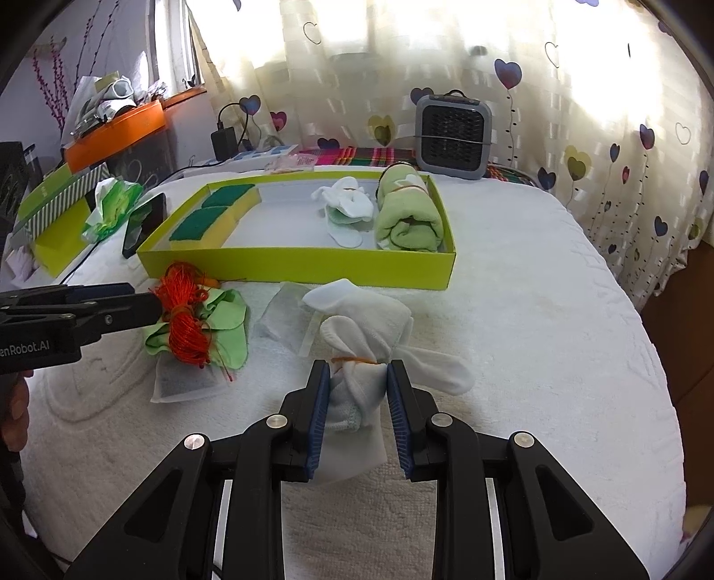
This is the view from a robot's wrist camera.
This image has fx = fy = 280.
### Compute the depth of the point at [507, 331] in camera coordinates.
The camera sees the point at [507, 331] at a depth of 165 mm.

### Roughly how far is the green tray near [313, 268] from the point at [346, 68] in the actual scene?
The distance from the green tray near [313, 268] to the point at [346, 68] is 456 mm.

